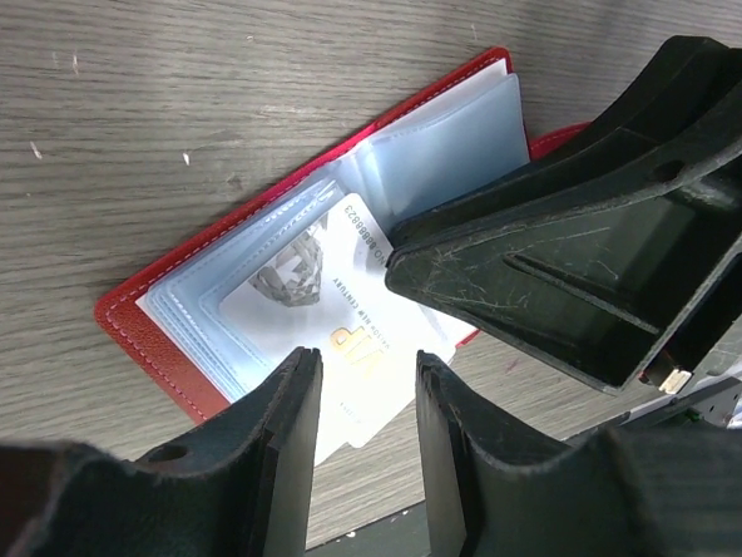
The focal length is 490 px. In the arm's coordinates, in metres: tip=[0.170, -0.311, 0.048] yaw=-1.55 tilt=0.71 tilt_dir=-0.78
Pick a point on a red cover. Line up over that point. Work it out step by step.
Red cover: pixel (118, 312)
Spot straight below the gripper: (329, 333)
Gap right in the picture ≈ -0.062 m
Gap up in the picture ≈ 0.018 m
Picture right, in the arm's axes = (cos(yaw), sin(yaw)) = (cos(-1.55), sin(-1.55)) = (0.021, -1.000)
Picture up, in the arm's axes = (-sin(yaw), cos(yaw)) = (1.000, 0.021)
Move = gap right * picture right + gap up * picture up = -0.062 * (0.021, -1.000) + 0.018 * (1.000, 0.021) = (0.017, 0.062) m
Target = tip + move = (0.170, -0.311) + (0.017, 0.062) = (0.187, -0.249) m
Length of the move = sqrt(0.017^2 + 0.062^2) = 0.064 m
Already lined up (within 0.02 m)? 0.064 >= 0.02, so no
